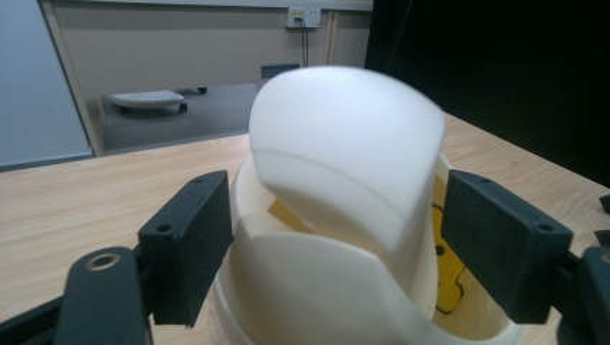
> What's the range from the camera to the surface at [56, 203]?
a. 34.0 cm
b. 68.4 cm
a
> Check the photo: how much farther is the surface at [587, 242] than the surface at [215, 186]?
a. 27.9 cm
b. 58.2 cm
a
> Is the surface at [228, 88] more remote from the camera than the surface at [425, 62]?
a. No
b. Yes
b
> So how far is the surface at [56, 203] from the surface at [228, 88]?
a. 452.5 cm
b. 207.8 cm
b
> Measure the straight-line distance from the surface at [98, 279] to the surface at [587, 242].
a. 28.2 cm
b. 48.4 cm
c. 16.4 cm
b
> More than 5 cm between the camera and the surface at [504, 269]?
a. No
b. Yes
b
> Has the surface at [98, 279] got more than 10 cm of space between it and the camera?
a. Yes
b. No
b
